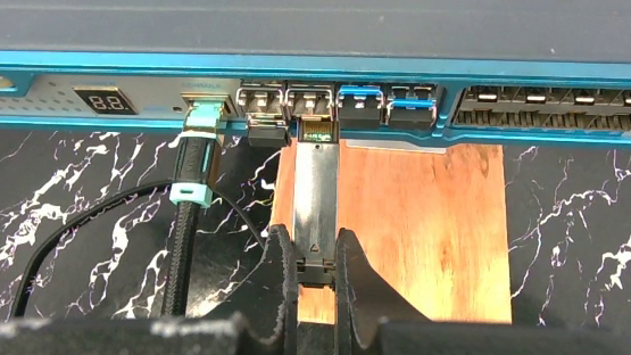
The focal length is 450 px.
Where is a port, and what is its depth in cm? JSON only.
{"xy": [360, 104], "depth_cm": 12.7}
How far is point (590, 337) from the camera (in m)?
0.033
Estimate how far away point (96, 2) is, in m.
0.133
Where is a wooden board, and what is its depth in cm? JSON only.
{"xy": [424, 212], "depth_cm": 42.2}
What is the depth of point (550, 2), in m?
0.125
